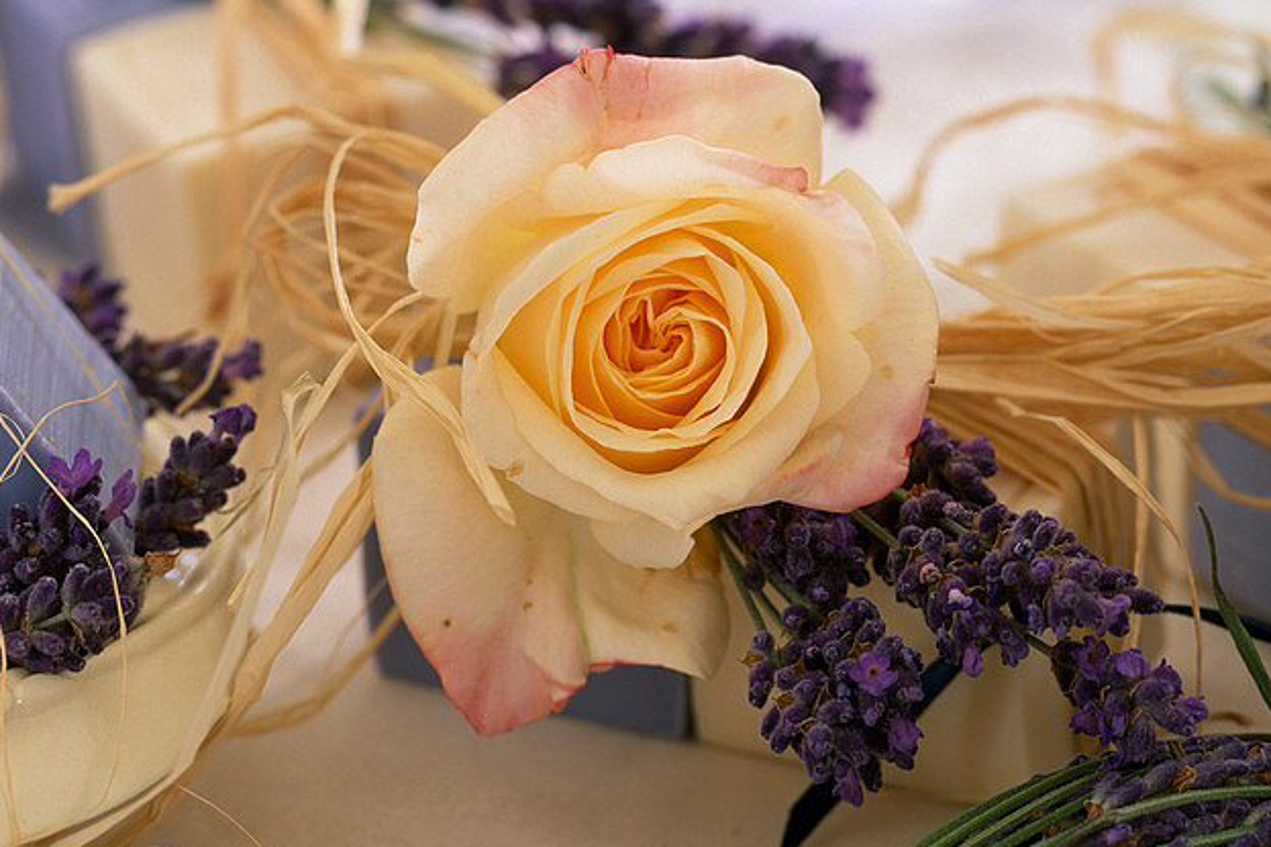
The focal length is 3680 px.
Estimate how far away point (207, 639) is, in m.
0.473
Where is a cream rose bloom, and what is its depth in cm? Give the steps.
Pixel: (635, 368)
Edges: (466, 711), (790, 72)
Size in pixels = √((790 - 466)² + (711 - 72)²) = 716 px
Real size ≈ 8.8 cm
Depth = focal length · real size / size in pixels = 3680 · 8.8 / 716 = 45.2 cm
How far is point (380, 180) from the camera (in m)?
0.522
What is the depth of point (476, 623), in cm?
45.9
